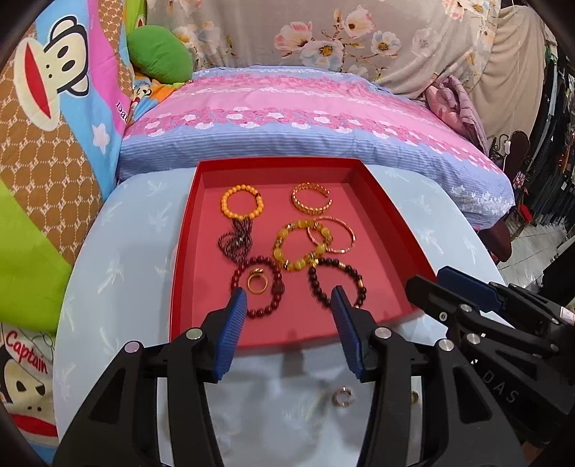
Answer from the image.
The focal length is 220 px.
Range to the surface at (174,208)?
The surface at (174,208) sits about 27.8 centimetres away.
How far back from the surface at (250,306) is the surface at (376,239) along the optical axis?
The surface at (376,239) is farther by 7.0 centimetres.
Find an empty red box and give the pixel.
I can't answer that: there isn't an empty red box in the photo.
